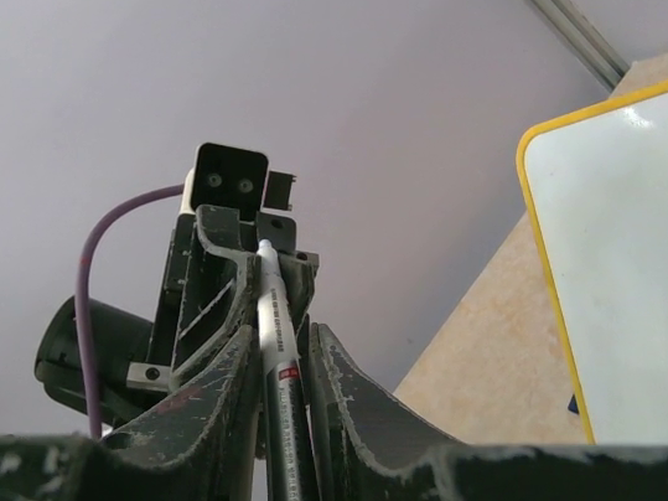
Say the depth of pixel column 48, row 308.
Approximately 66.7cm

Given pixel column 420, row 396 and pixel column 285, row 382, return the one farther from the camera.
Pixel column 420, row 396

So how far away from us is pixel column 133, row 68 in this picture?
Approximately 67.1cm

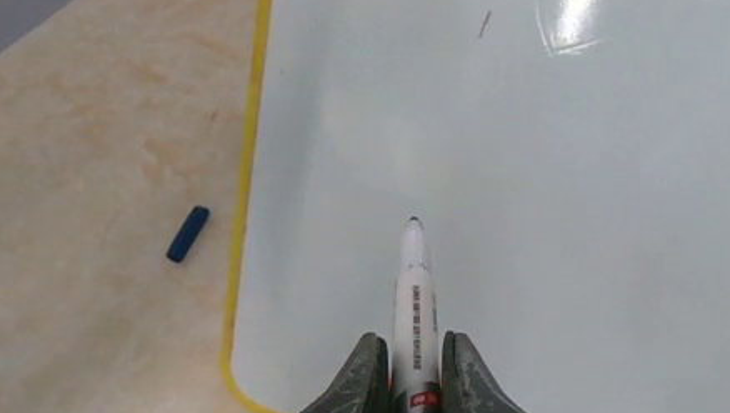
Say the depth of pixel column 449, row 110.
Approximately 30.3cm

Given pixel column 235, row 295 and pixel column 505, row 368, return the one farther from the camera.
Pixel column 235, row 295

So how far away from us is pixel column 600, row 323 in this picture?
Approximately 29.6cm

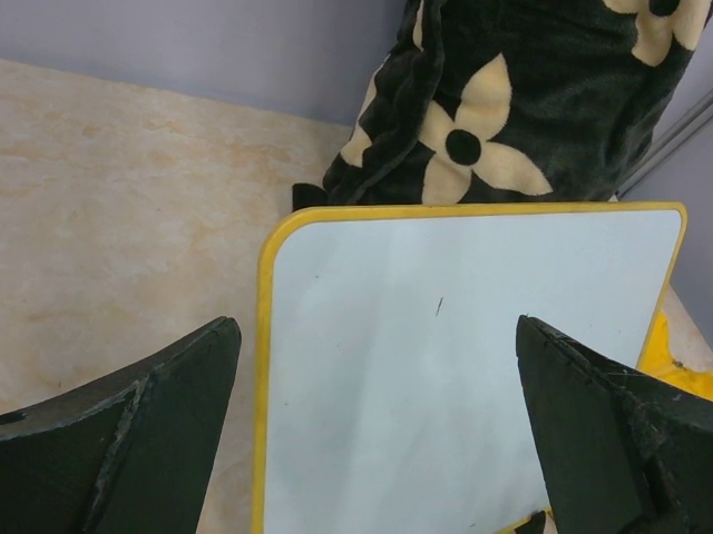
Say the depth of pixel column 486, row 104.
Approximately 40.1cm

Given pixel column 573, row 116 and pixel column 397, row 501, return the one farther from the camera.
Pixel column 573, row 116

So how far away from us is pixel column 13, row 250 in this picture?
Approximately 40.6cm

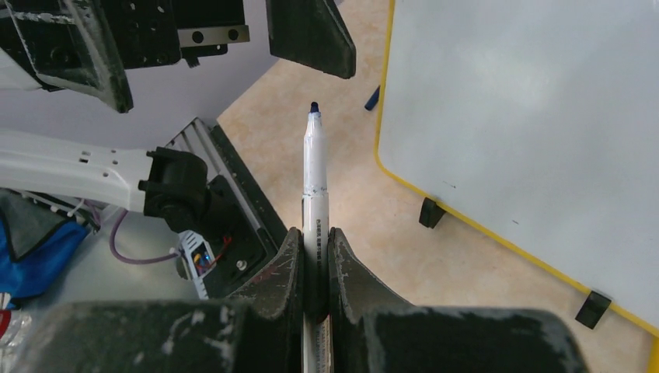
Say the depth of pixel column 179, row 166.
Approximately 41.3cm

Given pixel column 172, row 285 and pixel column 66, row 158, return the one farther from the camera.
Pixel column 172, row 285

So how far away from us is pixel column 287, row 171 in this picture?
Approximately 51.9cm

